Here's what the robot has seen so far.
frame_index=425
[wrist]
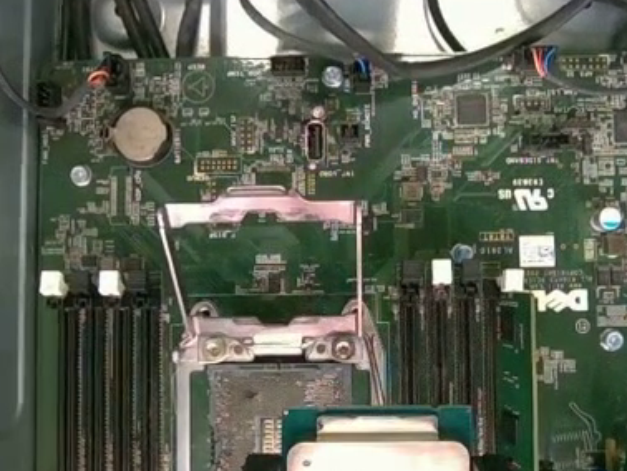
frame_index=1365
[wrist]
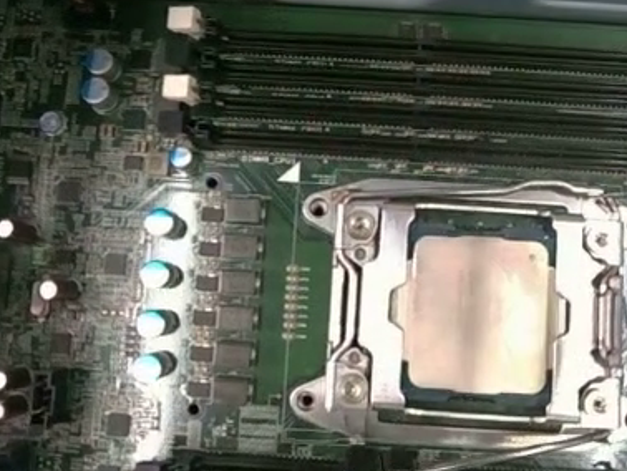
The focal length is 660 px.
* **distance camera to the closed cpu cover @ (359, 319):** 187mm
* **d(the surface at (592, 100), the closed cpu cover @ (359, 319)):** 95mm
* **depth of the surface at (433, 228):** 189mm
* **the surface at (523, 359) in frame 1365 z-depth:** 181mm
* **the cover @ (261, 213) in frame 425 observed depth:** 242mm
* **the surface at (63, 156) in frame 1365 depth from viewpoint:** 199mm
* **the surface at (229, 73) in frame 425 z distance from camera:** 248mm
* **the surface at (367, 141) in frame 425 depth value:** 244mm
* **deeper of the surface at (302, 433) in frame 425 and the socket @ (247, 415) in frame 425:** The socket @ (247, 415) in frame 425
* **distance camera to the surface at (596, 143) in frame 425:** 239mm
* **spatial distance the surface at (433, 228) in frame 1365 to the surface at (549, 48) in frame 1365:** 65mm
